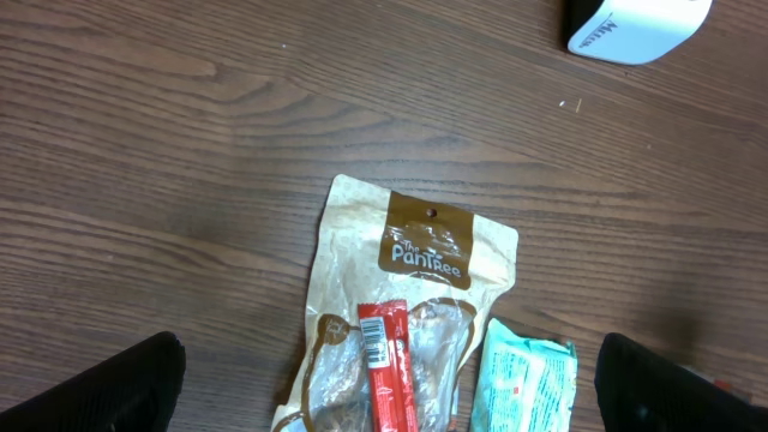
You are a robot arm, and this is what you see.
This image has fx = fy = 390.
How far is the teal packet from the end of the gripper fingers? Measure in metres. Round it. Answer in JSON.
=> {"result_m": 0.24}
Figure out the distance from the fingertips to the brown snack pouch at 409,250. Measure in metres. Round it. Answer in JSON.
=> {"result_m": 0.18}
